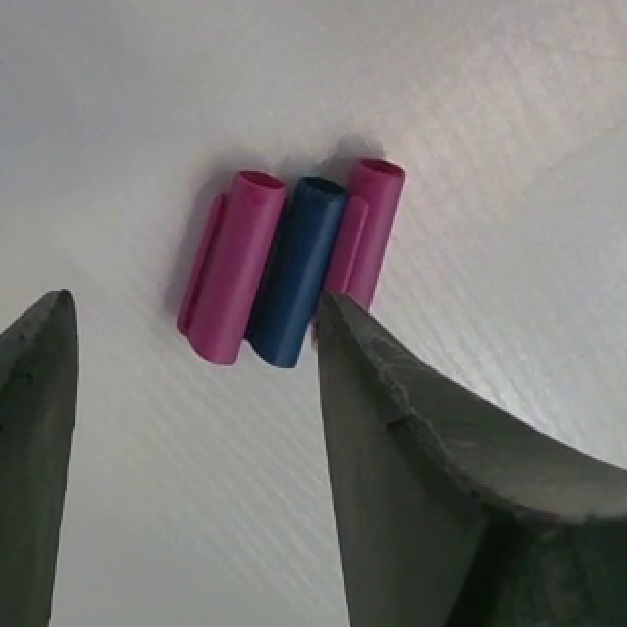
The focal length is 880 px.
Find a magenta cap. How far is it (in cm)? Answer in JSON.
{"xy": [249, 208], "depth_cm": 17.8}
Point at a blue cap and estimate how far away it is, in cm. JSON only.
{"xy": [283, 310], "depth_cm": 18.7}
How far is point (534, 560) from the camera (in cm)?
4.9
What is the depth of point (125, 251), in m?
0.186
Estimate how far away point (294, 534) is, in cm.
22.8
